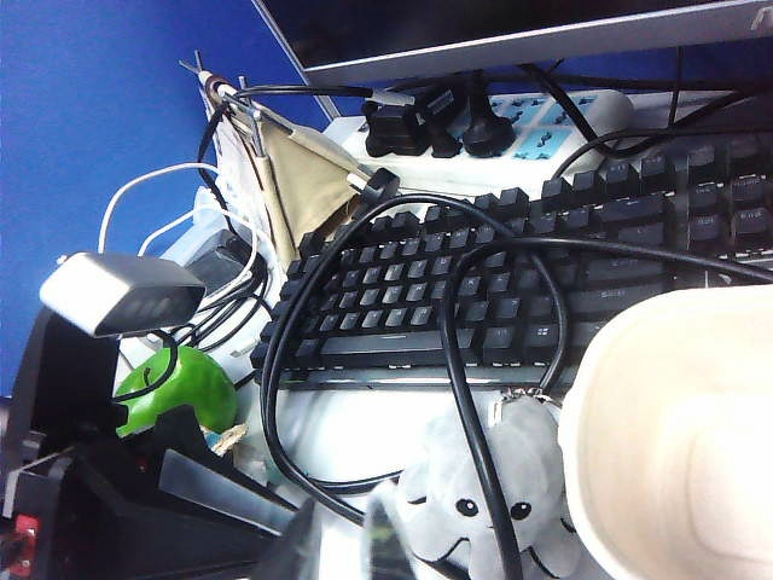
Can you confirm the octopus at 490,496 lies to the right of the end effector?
Yes.
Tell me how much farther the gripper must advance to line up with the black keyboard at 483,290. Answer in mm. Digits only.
216
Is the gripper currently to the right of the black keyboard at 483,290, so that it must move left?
No.
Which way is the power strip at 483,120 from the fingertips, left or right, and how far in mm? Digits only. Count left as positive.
-69
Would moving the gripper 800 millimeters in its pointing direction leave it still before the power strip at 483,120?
No.
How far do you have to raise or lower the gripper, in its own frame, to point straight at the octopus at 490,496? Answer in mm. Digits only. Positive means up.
-92
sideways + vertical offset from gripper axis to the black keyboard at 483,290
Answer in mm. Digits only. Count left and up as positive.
-58, -90
